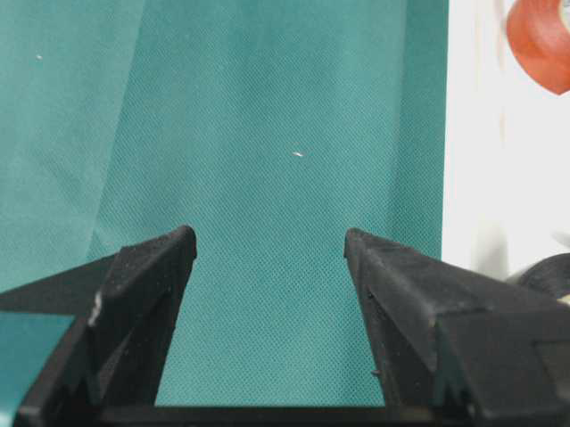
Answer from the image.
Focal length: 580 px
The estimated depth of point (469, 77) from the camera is 27 centimeters.
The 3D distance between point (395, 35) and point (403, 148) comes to 6 centimeters.
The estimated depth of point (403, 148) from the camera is 27 centimeters.
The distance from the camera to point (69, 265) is 25 centimeters.
